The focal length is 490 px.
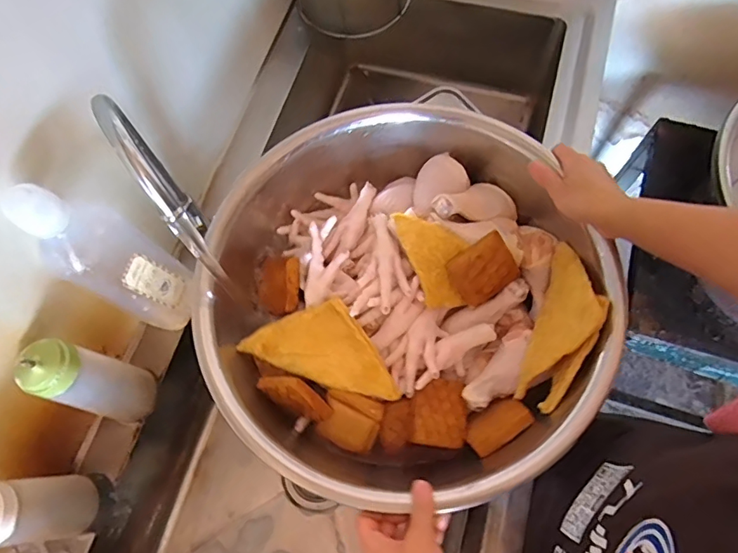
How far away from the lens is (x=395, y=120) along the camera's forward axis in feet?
1.935

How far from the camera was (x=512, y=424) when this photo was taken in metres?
0.523

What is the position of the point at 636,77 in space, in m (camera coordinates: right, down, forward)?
(0.530, -0.395, 0.976)

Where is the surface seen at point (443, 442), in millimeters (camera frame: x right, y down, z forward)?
(81, 181, 536)

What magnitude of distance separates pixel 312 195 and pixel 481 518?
448 mm

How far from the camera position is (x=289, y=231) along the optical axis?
0.648m

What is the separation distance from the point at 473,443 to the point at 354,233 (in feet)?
0.907

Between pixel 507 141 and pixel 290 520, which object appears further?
pixel 290 520

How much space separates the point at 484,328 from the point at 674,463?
9.95 inches

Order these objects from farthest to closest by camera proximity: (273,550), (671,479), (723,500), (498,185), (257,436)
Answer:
(273,550) → (498,185) → (257,436) → (671,479) → (723,500)

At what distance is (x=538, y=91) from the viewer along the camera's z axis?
3.181 ft

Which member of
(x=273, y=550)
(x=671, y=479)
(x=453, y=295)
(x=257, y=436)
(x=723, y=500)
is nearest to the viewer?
(x=723, y=500)

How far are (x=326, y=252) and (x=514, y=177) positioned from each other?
9.82 inches

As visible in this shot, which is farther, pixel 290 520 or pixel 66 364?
pixel 290 520

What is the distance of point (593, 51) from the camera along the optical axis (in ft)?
2.461

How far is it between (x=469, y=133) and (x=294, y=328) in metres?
0.313

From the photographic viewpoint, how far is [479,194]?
1.997ft

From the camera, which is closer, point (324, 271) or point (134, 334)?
point (324, 271)

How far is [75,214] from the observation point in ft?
1.570

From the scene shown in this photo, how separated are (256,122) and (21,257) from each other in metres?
0.424

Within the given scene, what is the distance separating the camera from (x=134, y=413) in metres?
0.609

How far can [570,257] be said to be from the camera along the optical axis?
55.1 cm

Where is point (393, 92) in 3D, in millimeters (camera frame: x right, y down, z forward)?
(52, -392, 1051)
